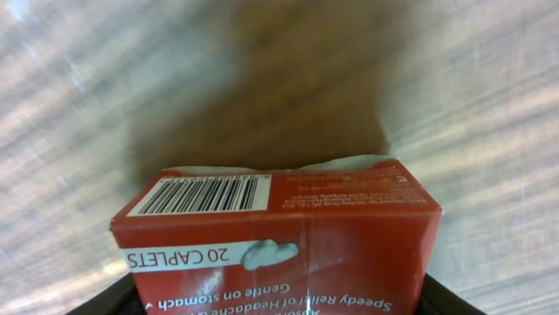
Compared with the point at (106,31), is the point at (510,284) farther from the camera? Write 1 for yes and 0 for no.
1
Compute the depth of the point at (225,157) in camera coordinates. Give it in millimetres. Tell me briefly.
About 87 millimetres.
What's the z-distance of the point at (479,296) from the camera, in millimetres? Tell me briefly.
It's about 116 millimetres away.
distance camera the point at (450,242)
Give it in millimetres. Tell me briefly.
Depth: 103 millimetres.
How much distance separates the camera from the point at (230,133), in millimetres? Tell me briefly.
It's 84 millimetres away.
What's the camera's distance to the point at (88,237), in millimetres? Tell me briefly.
Looks like 100 millimetres.
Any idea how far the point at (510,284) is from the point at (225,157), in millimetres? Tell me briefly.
About 124 millimetres apart.
